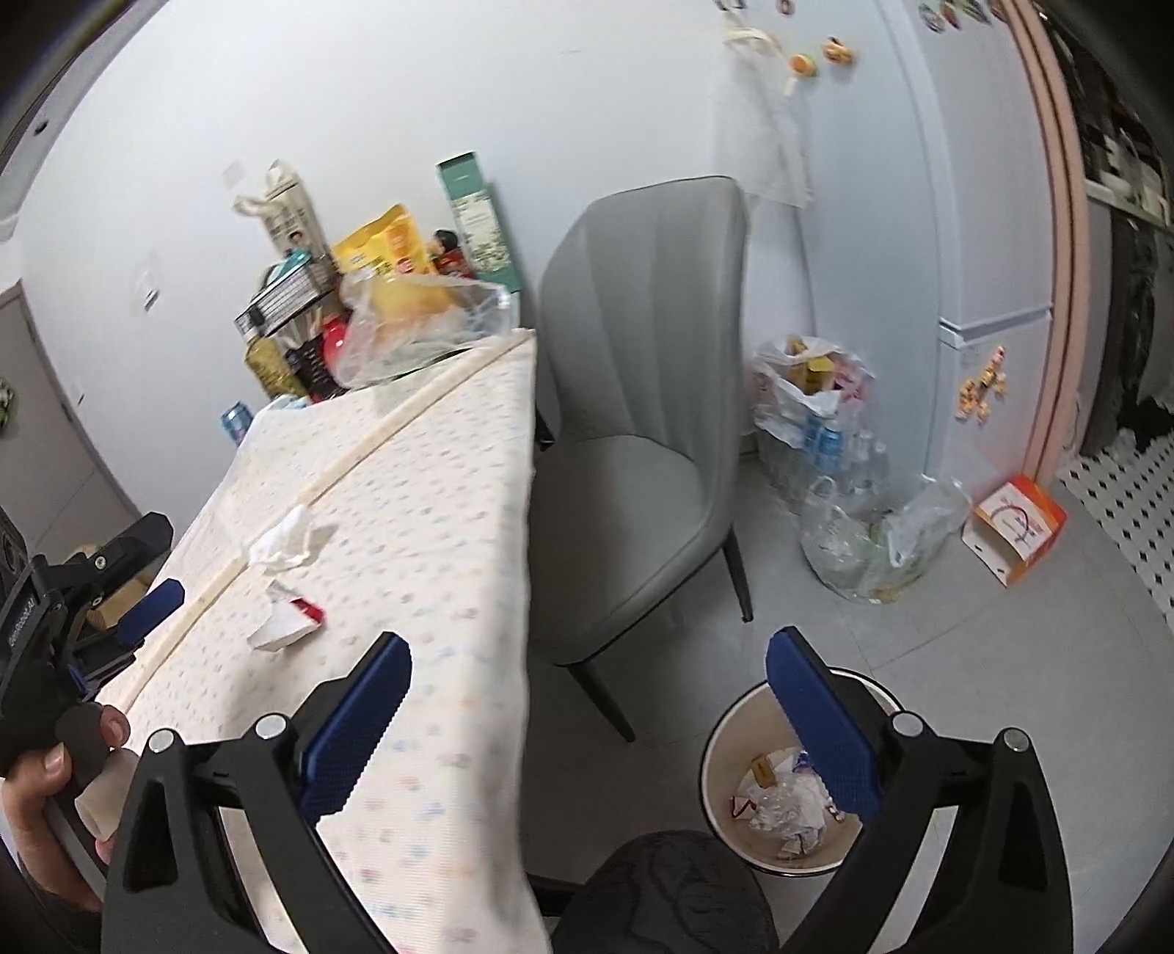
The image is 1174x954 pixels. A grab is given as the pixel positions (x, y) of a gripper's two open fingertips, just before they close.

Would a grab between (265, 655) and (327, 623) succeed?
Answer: Yes

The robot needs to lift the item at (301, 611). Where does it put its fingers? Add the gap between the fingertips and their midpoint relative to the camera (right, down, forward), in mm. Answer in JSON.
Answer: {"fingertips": [[258, 674], [322, 589]], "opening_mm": 86, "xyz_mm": [-219, 95, 269]}

